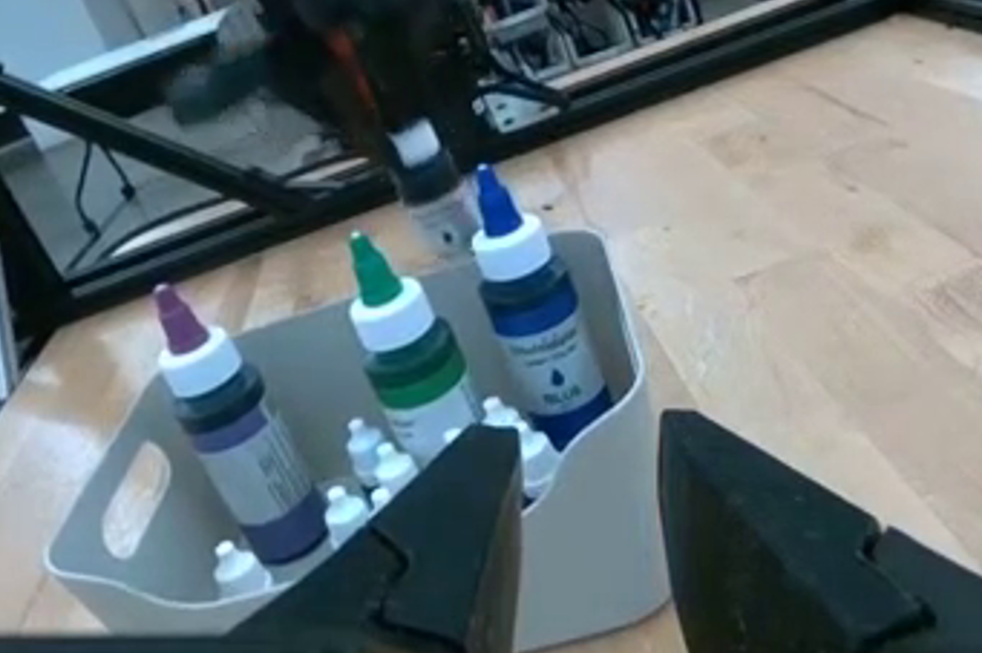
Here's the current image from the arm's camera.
Q: Does the hand's line of travel pass the green-top bottle at (410, 352) at a distance of 4 cm or less?
A: no
Q: Does the hand's line of travel pass the blue-top bottle at (537, 326) at a distance of 3.8 cm or less?
A: no
Q: What's the horizontal offset of the purple-top bottle at (220, 427) from the tool tip in this view?
A: 11.3 cm left
Q: How much further along its pointing direction must the tool tip go to reach the level of the green-top bottle at (410, 352)?
A: approx. 20.4 cm
Q: camera to the purple-top bottle at (220, 427) distance pls
A: approx. 34.0 cm
Q: What distance is the blue-top bottle at (537, 326) from the camera at?
A: approx. 34.2 cm
